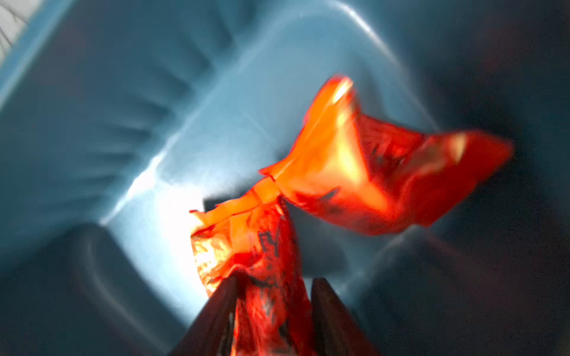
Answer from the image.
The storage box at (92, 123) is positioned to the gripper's left.
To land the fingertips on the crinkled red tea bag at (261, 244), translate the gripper 7 mm to the left, 27 mm up and 0 mm back.
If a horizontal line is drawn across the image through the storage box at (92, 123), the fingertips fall below it.
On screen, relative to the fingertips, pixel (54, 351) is lower.
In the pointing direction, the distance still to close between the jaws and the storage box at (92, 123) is 14 mm.
